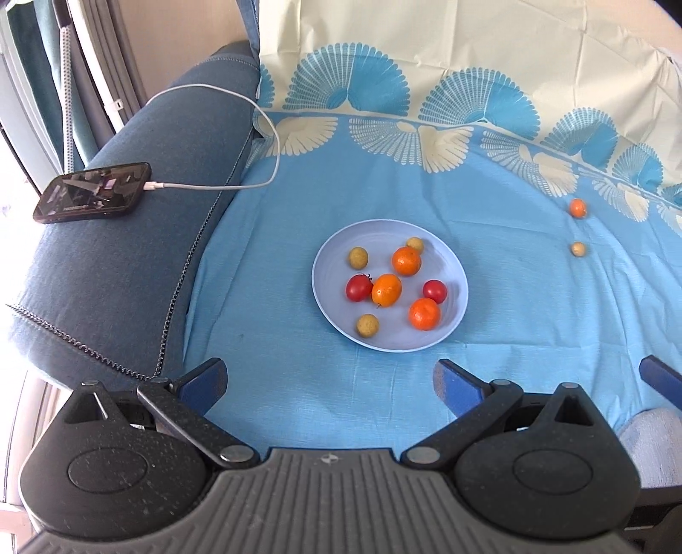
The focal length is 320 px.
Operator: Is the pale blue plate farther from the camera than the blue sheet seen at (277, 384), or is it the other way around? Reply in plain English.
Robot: The pale blue plate sits farther back.
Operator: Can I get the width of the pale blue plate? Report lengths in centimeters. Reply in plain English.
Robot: Best guess: 19 cm.
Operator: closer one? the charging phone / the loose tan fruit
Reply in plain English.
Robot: That would be the charging phone.
